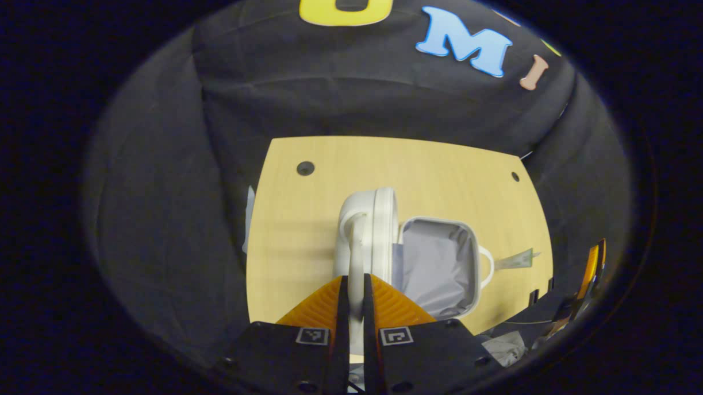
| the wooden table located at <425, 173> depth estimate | 0.62 metres |
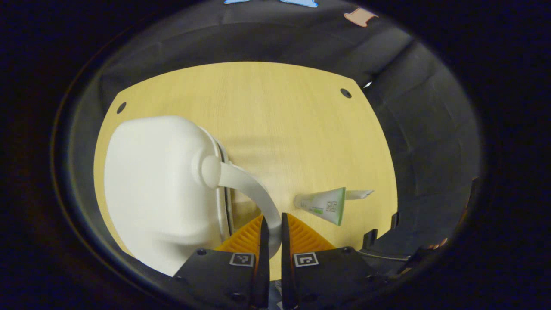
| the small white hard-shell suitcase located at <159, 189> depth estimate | 0.07 metres |
